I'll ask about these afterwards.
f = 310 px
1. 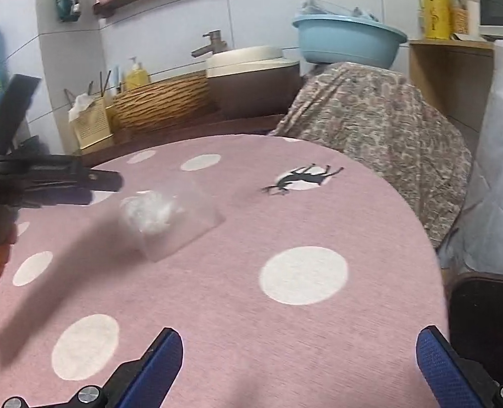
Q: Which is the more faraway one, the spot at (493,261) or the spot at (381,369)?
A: The spot at (493,261), it's more distant.
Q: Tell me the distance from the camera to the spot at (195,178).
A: About 0.462 m.
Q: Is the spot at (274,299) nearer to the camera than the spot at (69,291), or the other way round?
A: I'd say the spot at (274,299).
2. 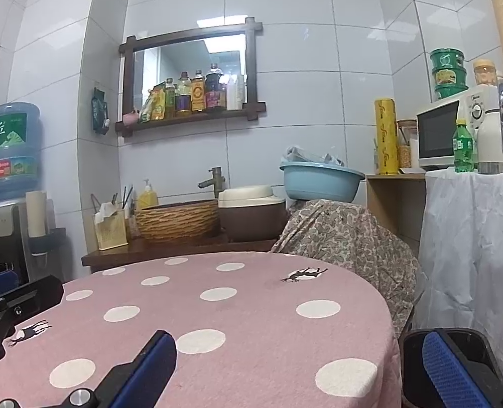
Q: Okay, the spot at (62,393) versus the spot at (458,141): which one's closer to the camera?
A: The spot at (62,393) is closer to the camera.
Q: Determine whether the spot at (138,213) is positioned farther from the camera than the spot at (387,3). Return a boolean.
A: False
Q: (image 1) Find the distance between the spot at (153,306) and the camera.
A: That's 0.235 m.
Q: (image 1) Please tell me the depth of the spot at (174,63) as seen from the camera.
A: Somewhere near 1.182 m.
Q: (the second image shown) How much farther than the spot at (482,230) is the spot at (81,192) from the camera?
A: 0.592 m, approximately.
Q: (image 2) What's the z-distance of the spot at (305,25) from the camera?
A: Close to 1.476 m.
